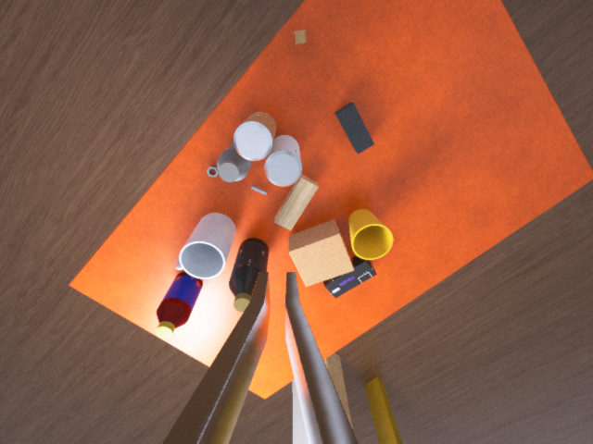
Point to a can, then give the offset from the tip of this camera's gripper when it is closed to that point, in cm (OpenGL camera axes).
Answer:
(283, 162), offset (-0.8, 12.0, -25.0)

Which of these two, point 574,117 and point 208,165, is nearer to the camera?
point 208,165

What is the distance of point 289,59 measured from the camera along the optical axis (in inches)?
18.30

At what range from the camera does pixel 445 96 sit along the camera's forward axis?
0.49 meters

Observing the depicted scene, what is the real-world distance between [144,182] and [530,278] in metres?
2.21

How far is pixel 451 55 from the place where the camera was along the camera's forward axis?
18.37 inches

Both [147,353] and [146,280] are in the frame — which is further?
[147,353]

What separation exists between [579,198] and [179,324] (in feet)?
6.40

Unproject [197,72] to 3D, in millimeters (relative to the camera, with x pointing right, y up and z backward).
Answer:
(-409, 621, -1198)

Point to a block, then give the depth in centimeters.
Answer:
[296, 202], 54.7 centimeters

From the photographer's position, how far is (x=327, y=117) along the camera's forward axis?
0.51 metres

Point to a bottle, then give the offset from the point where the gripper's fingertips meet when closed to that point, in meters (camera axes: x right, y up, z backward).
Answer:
(233, 165), offset (-0.083, 0.120, -0.269)

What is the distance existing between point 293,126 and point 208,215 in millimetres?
237

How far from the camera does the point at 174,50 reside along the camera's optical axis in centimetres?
116.2

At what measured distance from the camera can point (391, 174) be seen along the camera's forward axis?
0.55 m

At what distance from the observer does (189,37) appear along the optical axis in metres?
1.14

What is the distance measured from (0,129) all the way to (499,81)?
1845 mm

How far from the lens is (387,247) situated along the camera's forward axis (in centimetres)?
52.4

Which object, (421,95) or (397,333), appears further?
(397,333)

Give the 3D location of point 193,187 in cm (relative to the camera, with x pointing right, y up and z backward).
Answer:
(-19.9, 6.7, -55.6)

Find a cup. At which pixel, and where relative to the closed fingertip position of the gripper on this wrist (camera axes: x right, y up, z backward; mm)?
[369,237], offset (155, 6, -426)
